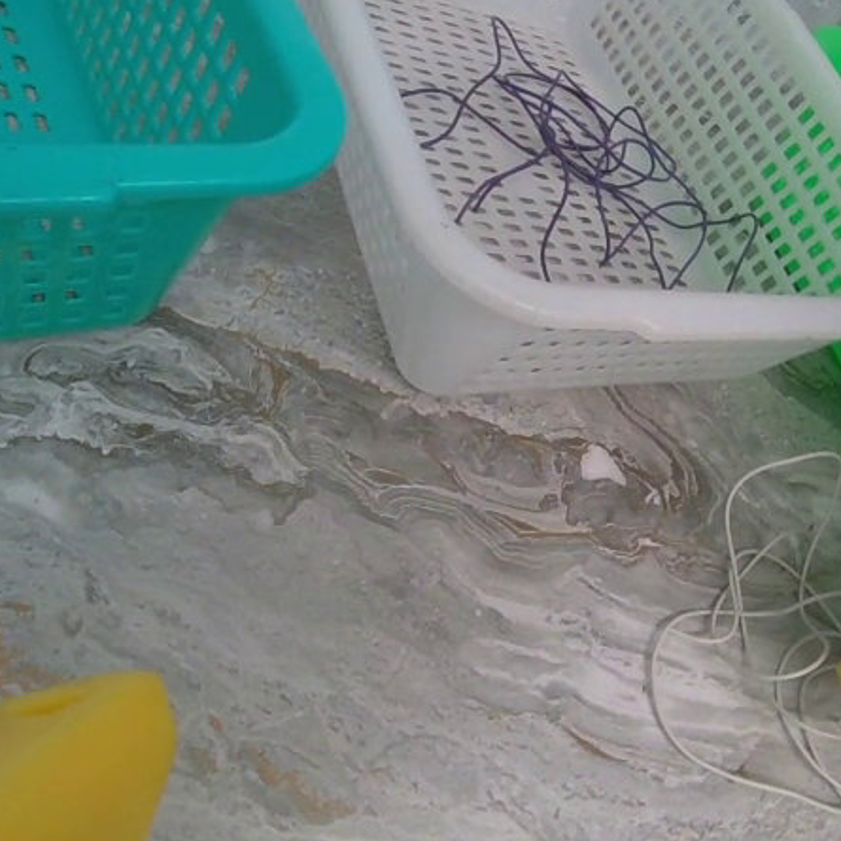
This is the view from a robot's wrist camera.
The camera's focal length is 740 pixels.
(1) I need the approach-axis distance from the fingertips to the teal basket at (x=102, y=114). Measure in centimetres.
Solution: roughly 22.2 centimetres
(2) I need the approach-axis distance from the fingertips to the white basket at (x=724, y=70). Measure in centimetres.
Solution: roughly 37.9 centimetres
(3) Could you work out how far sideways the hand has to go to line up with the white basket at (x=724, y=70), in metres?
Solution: 0.103 metres right
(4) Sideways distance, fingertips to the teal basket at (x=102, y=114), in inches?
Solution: 6.2 inches left
